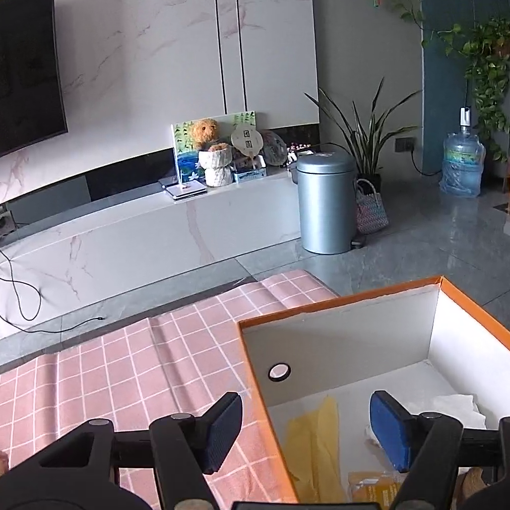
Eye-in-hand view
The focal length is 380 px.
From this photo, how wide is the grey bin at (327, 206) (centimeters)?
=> 23.0
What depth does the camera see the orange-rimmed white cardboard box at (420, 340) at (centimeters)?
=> 40.6
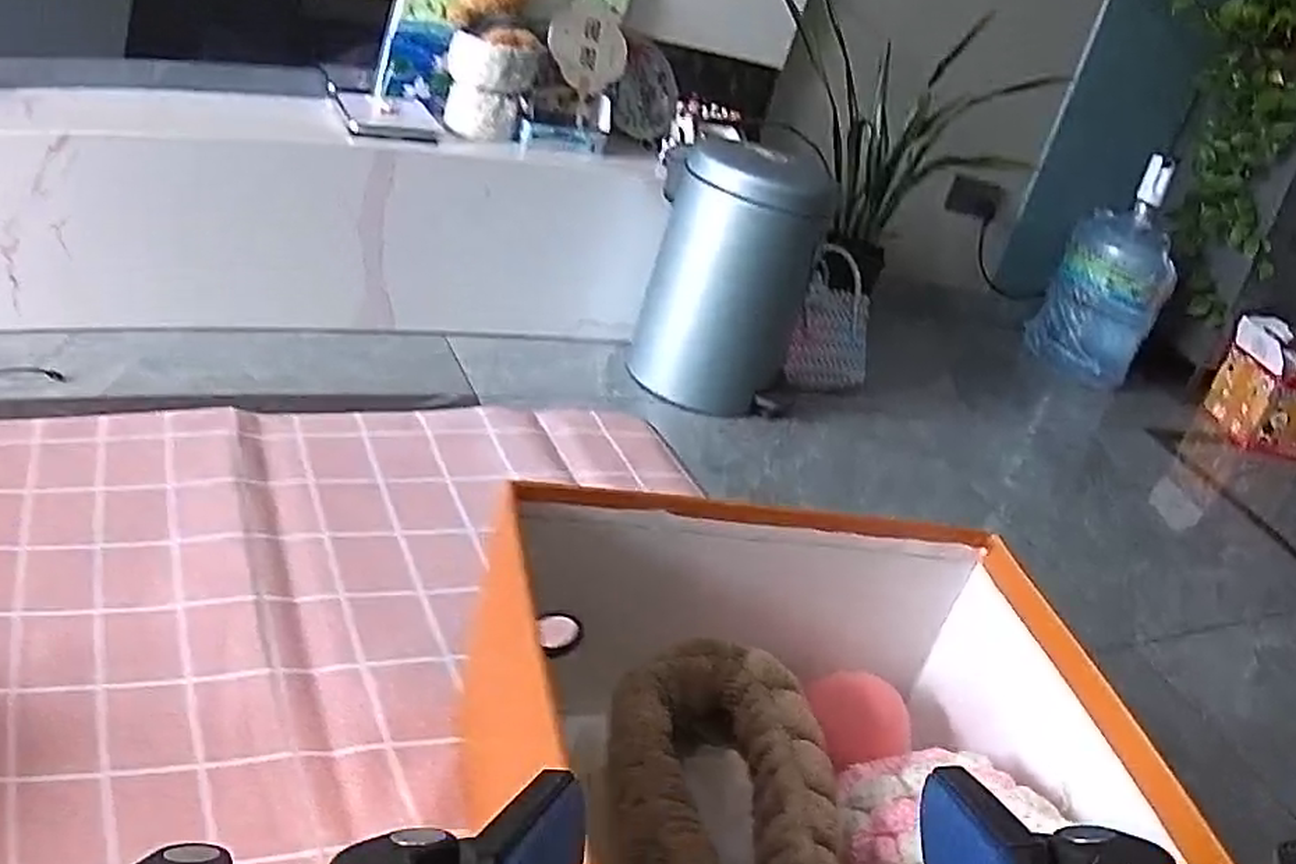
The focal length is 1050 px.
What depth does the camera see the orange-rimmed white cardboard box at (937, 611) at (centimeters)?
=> 45.6
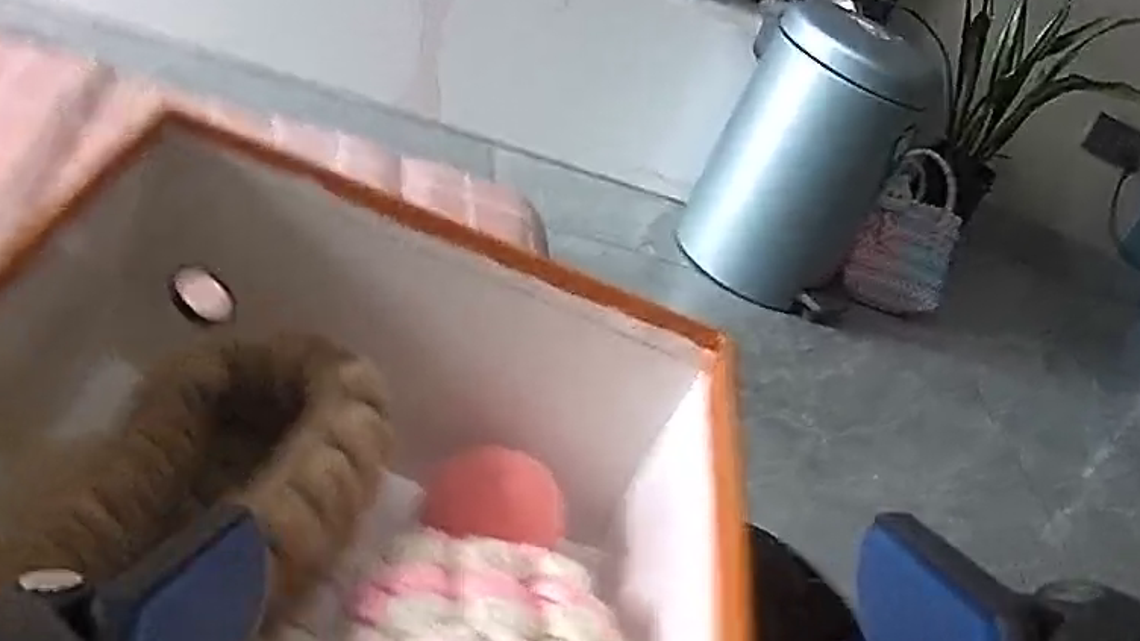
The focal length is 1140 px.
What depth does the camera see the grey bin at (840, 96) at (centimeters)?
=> 145.6
